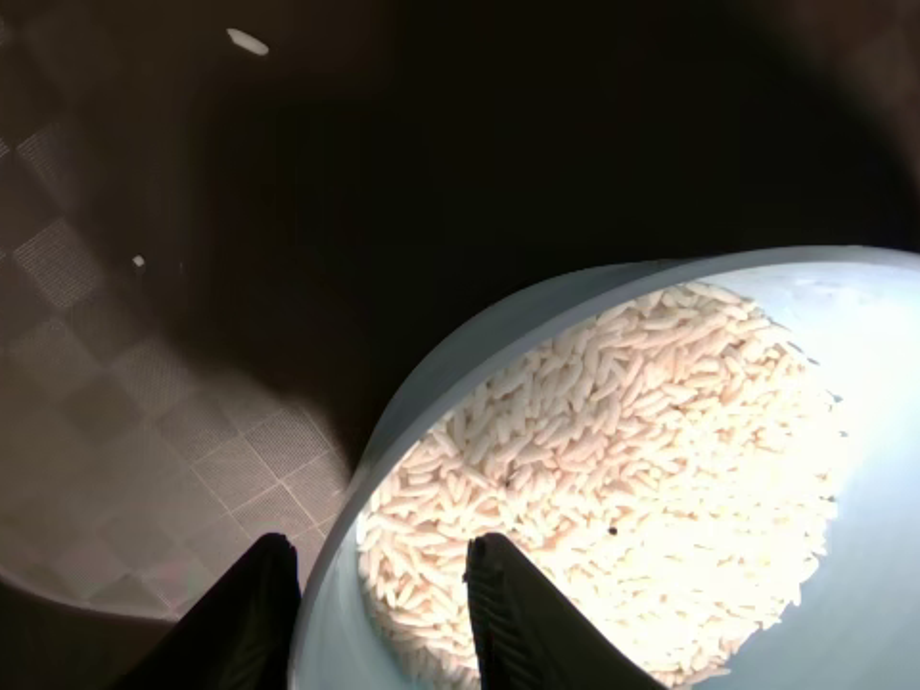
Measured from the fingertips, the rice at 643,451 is 2.1in away.
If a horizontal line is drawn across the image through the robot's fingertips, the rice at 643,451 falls above it.
